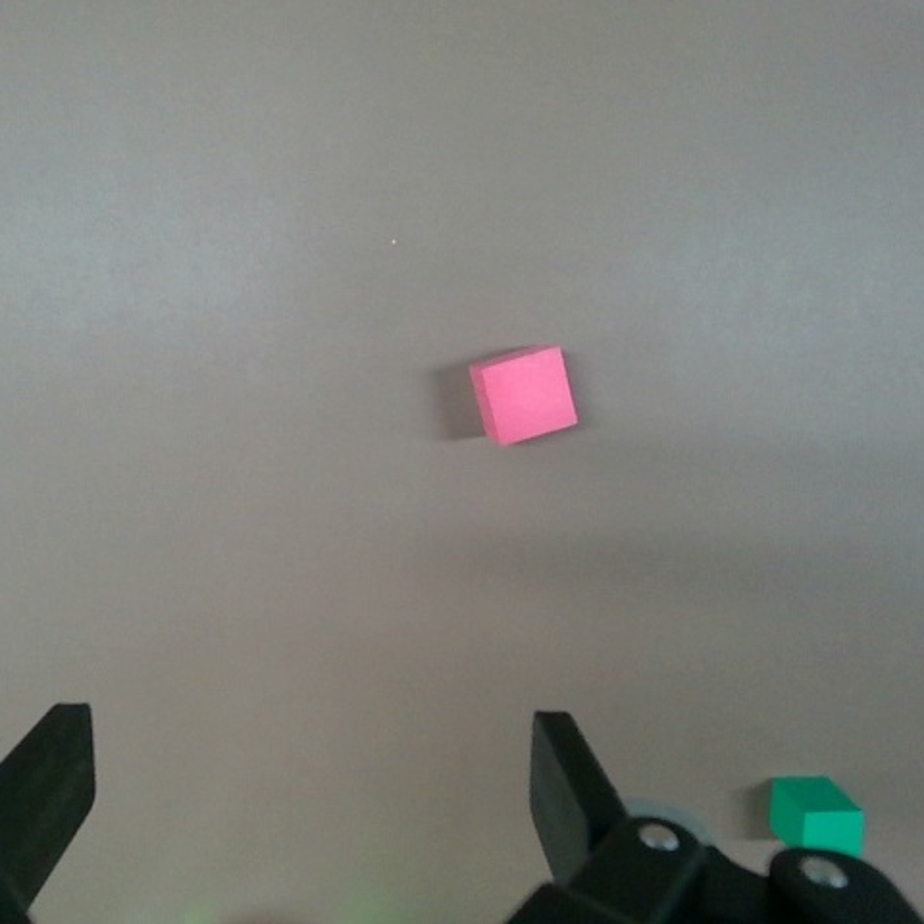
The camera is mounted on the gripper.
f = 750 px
Say the move that gets the fingers lined up with the pink cube at (522, 389). (in cm) Format: JSON Use signs: + is right and up.
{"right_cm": 12.8, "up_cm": 8.7}
What is the depth gap between the gripper fingertips and the pink cube at (522, 389), along the approach direction only in cm? Format: JSON
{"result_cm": 39.0}
